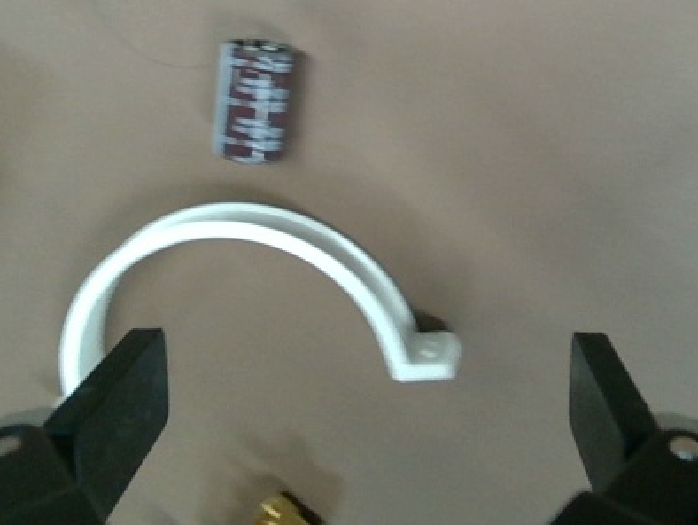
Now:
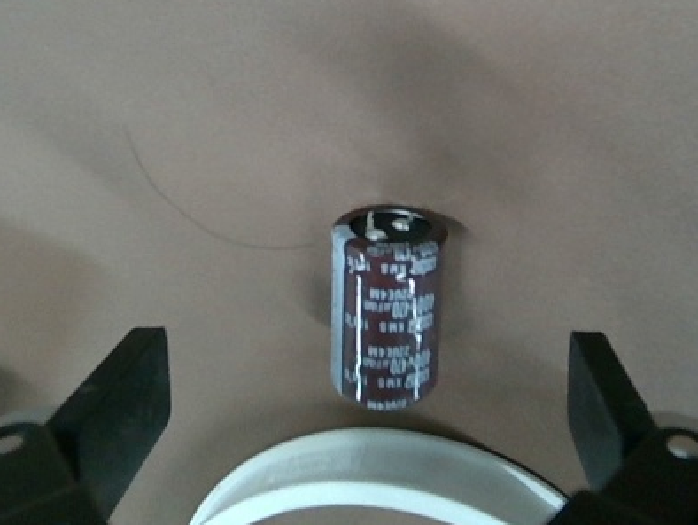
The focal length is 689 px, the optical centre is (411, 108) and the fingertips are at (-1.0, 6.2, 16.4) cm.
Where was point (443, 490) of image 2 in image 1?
[284, 232]
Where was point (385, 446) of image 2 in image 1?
[247, 210]
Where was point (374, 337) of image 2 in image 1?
[242, 111]
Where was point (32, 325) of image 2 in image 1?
out of view
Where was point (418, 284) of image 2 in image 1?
[276, 79]
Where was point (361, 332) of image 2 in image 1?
[233, 107]
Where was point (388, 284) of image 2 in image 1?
[255, 76]
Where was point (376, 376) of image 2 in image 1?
[241, 138]
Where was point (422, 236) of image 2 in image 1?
[282, 51]
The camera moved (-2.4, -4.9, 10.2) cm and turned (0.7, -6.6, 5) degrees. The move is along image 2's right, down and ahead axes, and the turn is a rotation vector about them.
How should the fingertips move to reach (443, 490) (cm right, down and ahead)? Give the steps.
Match in image 1: (284, 232)
Lens distortion: small
Corrected for the turn = (284, 232) rotated by (-0.7, 6.6, -5) degrees = (376, 246)
Parallax in y = 246 - 490 = -244 px
Pixels from centre = 246 - 108 = 138 px
Depth = (focal length * move down - pixels from centre * move ahead) / parallax = (689 * (-4.9) - 138 * 10.2) / (-244) = (-3376.1 - 1407.6) / (-244) = -4783.7 / (-244) = 19.6 cm
Right of the camera = (x - centre x) * depth / focal length = (443 - 411) * 19.6 / 689 = 0.9 cm
Down from the camera = (y - centre y) * depth / focal length = (490 - 108) * 19.6 / 689 = 10.9 cm
From the fingertips = (right, down, depth) - fingertips = (0.9, 10.9, 19.6) - (-1.0, 6.2, 16.4) = (1.9, 4.7, 3.2) cm
Between the fingers? no
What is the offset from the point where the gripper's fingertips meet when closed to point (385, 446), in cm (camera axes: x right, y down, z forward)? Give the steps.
Match in image 1: (247, 210)
Lens distortion: small
Corrected for the turn = (247, 210) rotated by (-0.7, 6.6, -5) degrees = (338, 227)
Parallax in y = 227 - 446 = -219 px
Pixels from centre = 227 - 108 = 119 px
Depth = (focal length * move down - pixels from centre * move ahead) / parallax = (689 * (-4.9) - 119 * 10.2) / (-219) = (-3376.1 - 1213.8) / (-219) = -4589.9 / (-219) = 21.0 cm
Right of the camera = (x - centre x) * depth / focal length = (385 - 411) * 21.0 / 689 = -0.8 cm
Down from the camera = (y - centre y) * depth / focal length = (446 - 108) * 21.0 / 689 = 10.3 cm
From the fingertips = (right, down, depth) - fingertips = (-0.8, 10.3, 21.0) - (-1.0, 6.2, 16.4) = (0.2, 4.1, 4.6) cm
Between the fingers? no
